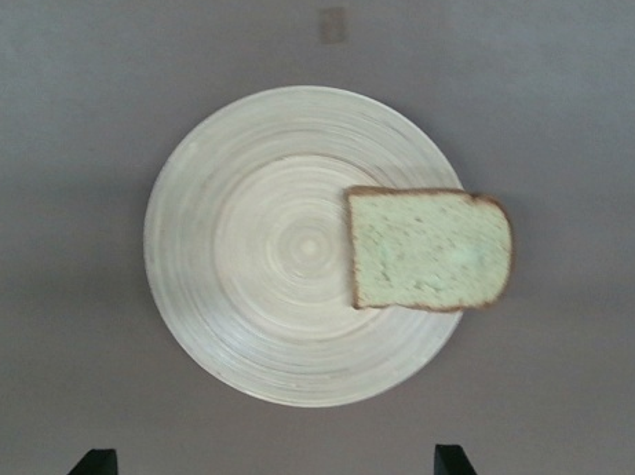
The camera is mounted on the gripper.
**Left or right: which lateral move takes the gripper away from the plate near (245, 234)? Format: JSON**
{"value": "right"}

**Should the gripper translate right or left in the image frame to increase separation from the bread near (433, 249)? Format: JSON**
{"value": "left"}

